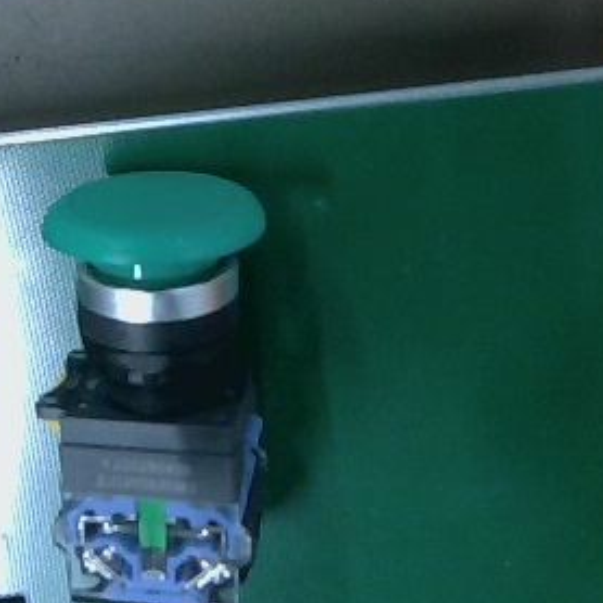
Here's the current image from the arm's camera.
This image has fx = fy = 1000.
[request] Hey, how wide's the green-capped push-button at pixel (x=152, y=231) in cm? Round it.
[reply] 4 cm.
